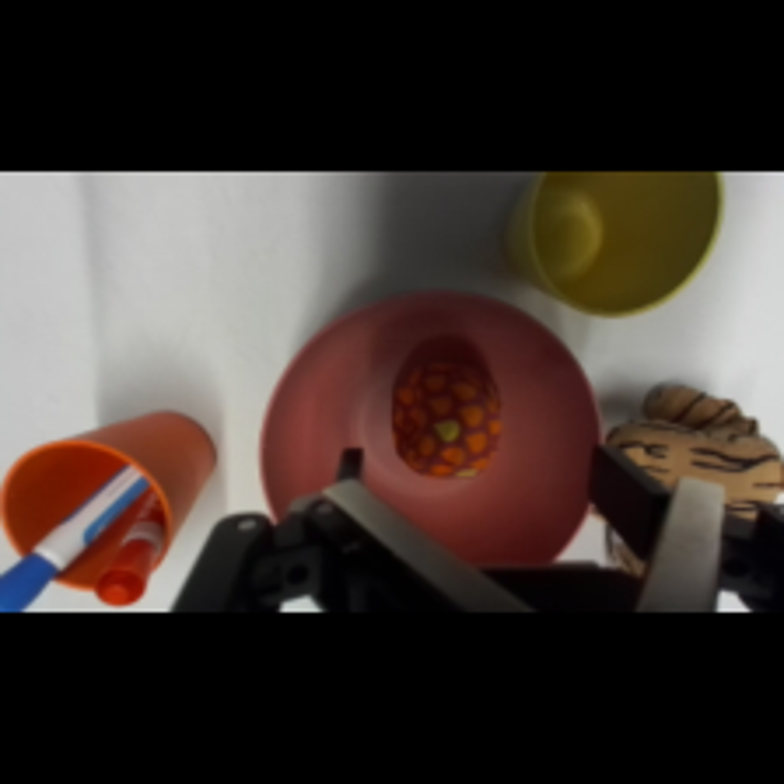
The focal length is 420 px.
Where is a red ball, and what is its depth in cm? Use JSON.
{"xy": [446, 411], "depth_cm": 22.2}
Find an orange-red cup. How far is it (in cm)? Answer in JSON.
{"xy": [176, 449], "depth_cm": 22.8}
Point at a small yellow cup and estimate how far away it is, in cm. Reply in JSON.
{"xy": [621, 236], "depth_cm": 22.8}
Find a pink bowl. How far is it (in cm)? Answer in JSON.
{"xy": [323, 421], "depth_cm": 25.2}
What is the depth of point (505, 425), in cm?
27.0
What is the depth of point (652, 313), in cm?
25.9
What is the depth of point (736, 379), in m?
0.27
